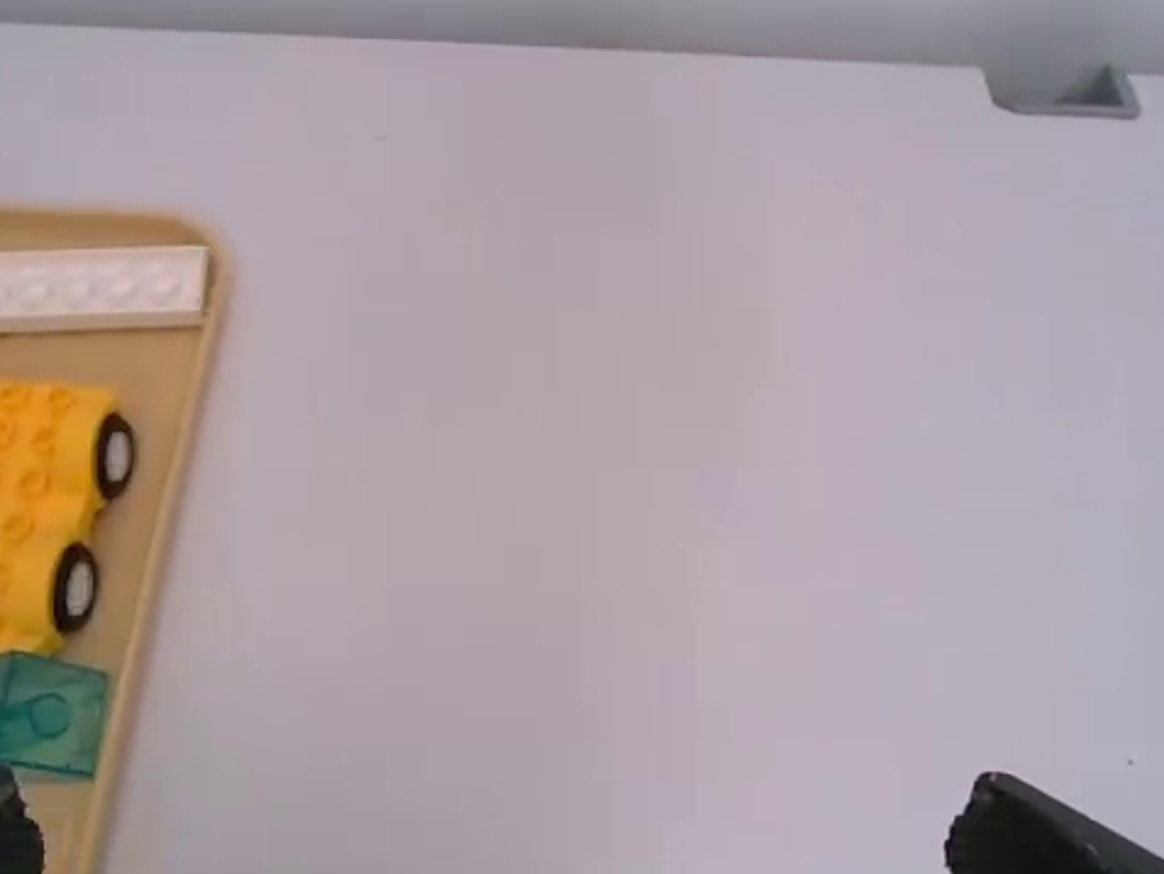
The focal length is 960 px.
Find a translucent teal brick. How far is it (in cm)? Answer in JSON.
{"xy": [30, 718], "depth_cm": 27.3}
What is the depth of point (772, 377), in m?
0.358
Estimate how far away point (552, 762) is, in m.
0.289
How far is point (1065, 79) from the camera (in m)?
0.460
